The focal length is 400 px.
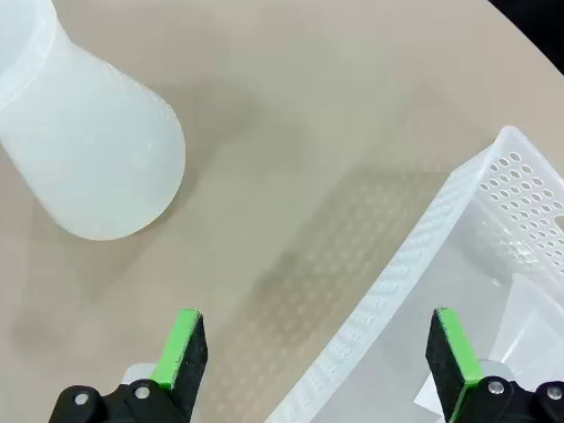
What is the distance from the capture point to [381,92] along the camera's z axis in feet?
0.939

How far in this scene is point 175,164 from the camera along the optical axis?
0.240 m

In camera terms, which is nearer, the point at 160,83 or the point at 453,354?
the point at 453,354

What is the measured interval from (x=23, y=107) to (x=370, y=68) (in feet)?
0.809

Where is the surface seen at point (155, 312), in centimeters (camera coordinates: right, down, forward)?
(-8.3, 6.6, 25.0)

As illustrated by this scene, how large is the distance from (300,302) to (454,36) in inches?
10.02

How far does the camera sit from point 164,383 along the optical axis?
3.79 inches

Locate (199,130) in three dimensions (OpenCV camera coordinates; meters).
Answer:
(-0.057, -0.055, 0.267)

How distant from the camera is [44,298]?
0.792ft

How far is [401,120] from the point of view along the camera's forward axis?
0.937ft

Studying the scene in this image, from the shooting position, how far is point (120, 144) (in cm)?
17.2

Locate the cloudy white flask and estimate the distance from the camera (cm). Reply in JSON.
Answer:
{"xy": [72, 141], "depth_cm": 14.0}

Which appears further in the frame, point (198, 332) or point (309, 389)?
point (309, 389)

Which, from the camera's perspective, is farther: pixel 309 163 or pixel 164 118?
pixel 309 163

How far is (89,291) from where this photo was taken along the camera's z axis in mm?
246

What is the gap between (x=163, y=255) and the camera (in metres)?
0.255

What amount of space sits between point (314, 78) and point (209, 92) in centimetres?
7.7

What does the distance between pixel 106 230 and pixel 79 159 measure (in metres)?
0.092
